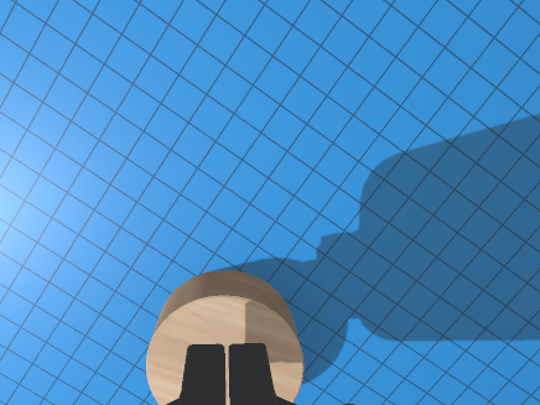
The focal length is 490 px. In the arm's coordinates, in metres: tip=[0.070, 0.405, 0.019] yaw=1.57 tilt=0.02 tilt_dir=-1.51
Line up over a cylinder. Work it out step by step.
Cylinder: pixel (224, 321)
Going straight down, the gripper lands at: (228, 341)
Error right in the image: about -0.001 m
Error up in the image: about 0.007 m
Image right, in the arm's axes = (cos(yaw), sin(yaw)) = (cos(1.57), sin(1.57)) = (0.001, 1.000)
Image up, in the arm's axes = (-sin(yaw), cos(yaw)) = (-1.000, 0.001)
Move = error right * image right + error up * image up = -0.001 * (0.001, 1.000) + 0.007 * (-1.000, 0.001) = (-0.007, -0.001) m
Goal = tip + move = (0.070, 0.405) + (-0.007, -0.001) = (0.063, 0.404) m
Distance to move = sqrt((-0.007)^2 + (-0.001)^2) = 0.007 m
Lined up before the move (within 0.02 m)? 0.007 < 0.02, so yes
